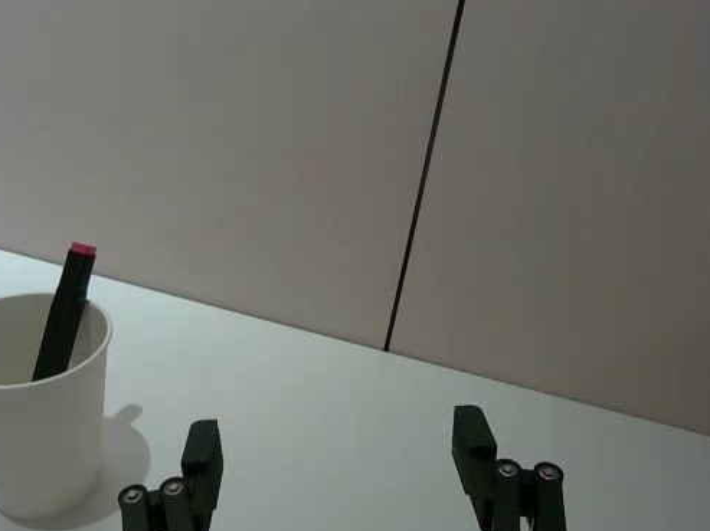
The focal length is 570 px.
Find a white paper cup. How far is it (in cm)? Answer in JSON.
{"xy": [33, 439], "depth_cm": 29.6}
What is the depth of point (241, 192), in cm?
49.5
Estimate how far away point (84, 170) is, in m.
0.528
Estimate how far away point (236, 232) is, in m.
0.515
